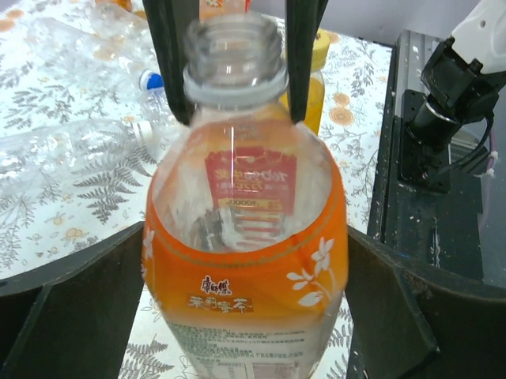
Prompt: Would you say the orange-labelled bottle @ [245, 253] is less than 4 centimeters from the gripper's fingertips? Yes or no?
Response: No

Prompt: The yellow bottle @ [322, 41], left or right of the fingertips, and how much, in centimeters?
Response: Right 5.1 centimeters

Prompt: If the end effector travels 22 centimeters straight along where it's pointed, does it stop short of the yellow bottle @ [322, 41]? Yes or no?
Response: No

